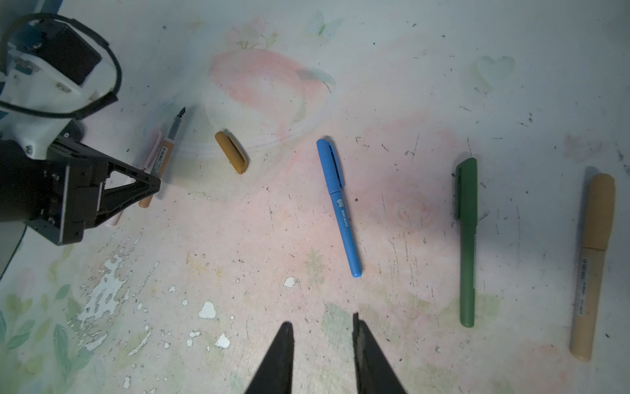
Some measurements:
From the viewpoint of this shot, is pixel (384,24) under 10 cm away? Nope.
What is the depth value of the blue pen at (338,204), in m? About 0.223 m.
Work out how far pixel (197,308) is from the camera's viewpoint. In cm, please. About 25.0 cm.
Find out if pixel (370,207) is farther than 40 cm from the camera Nope.
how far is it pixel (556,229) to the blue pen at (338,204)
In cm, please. About 18.8 cm.
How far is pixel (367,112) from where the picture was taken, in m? About 0.245 m.
